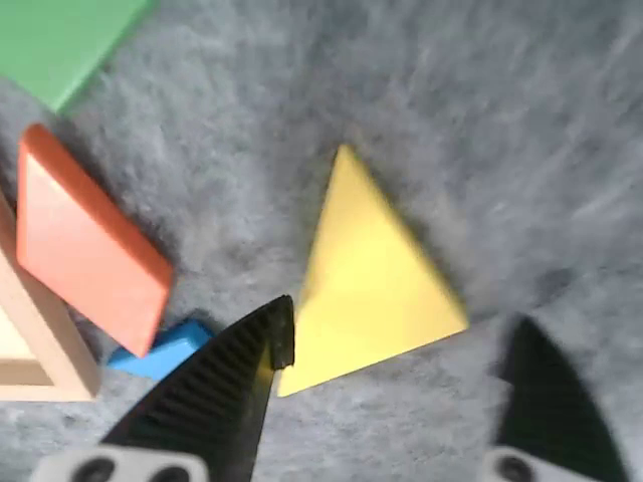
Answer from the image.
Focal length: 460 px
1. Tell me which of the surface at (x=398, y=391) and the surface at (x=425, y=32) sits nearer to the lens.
the surface at (x=425, y=32)
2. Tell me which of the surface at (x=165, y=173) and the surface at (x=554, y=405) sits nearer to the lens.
the surface at (x=554, y=405)
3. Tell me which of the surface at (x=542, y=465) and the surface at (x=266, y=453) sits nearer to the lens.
the surface at (x=542, y=465)
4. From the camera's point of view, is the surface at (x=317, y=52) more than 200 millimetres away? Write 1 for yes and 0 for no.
0
